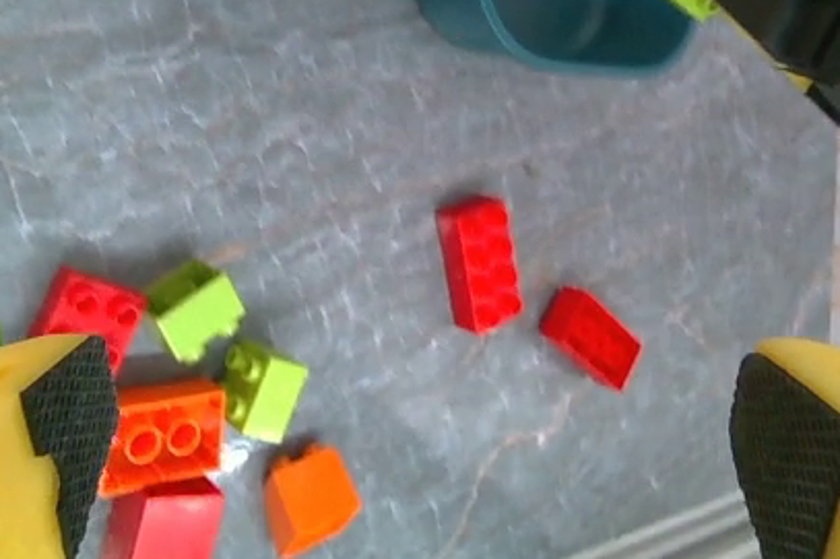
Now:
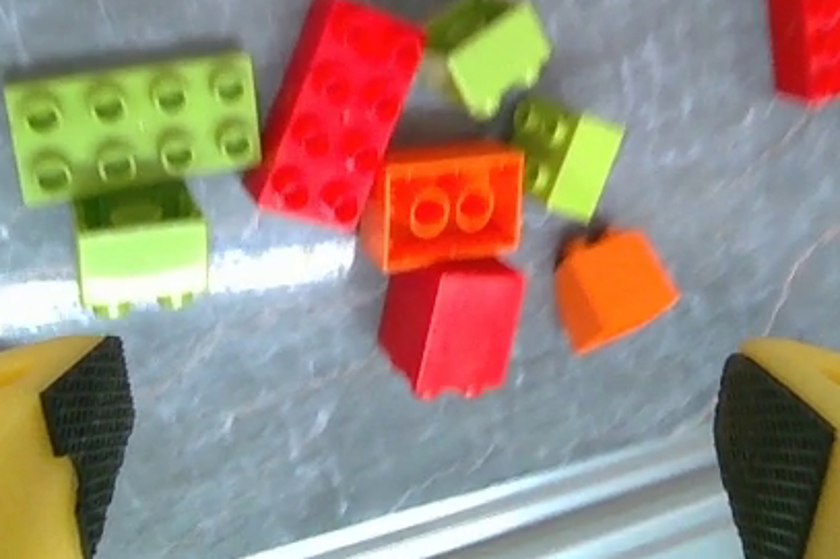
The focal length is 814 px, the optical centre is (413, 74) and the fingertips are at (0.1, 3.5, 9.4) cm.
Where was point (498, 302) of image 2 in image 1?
[199, 520]
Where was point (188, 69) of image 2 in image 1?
out of view
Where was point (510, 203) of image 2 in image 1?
[215, 431]
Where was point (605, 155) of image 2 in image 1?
[292, 388]
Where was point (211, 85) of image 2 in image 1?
out of view
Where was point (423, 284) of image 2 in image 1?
[135, 507]
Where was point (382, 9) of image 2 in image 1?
[112, 278]
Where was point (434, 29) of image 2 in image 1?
[156, 292]
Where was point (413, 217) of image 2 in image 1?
[129, 448]
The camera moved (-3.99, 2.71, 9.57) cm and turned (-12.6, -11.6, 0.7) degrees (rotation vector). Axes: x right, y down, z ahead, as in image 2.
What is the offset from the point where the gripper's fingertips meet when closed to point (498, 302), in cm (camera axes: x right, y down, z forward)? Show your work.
In image 1: (199, 520)
Lens distortion: small
Corrected for the turn = (199, 520) rotated by (12.6, 11.6, -0.7) degrees = (384, 301)
Shift in x = 384 - 498 = -114 px
Pixels from centre = 384 - 413 = -29 px
Depth = (focal length * move right - pixels from centre * move ahead) / shift = (814 * (-3.99) - (-29) * 9.57) / (-114) = (-3247.86 - (-277.53)) / (-114) = -2970.33 / (-114) = 26.1 cm
Right of the camera = (x - centre x) * depth / focal length = (498 - 413) * 26.1 / 814 = 2.7 cm
Down from the camera = (y - centre y) * depth / focal length = (302 - 74) * 26.1 / 814 = 7.3 cm
Offset = (right, down, depth) - fingertips = (2.7, 7.3, 26.1) - (0.1, 3.5, 9.4) = (2.6, 3.8, 16.7) cm
If I closed now, would that point be between the fingertips? no
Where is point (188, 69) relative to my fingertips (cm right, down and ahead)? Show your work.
In image 1: out of view, so can't triangulate
Depth by eye: about 22.0 cm
Right of the camera = (x - centre x) * depth / focal length = (188 - 413) * 22.0 / 814 = -6.1 cm
Down from the camera = (y - centre y) * depth / focal length = (69 - 74) * 22.0 / 814 = -0.1 cm
Offset = (right, down, depth) - fingertips = (-6.1, -0.1, 22.0) - (0.1, 3.5, 9.4) = (-6.2, -3.6, 12.6) cm
If I closed now, would that point be between the fingertips? no
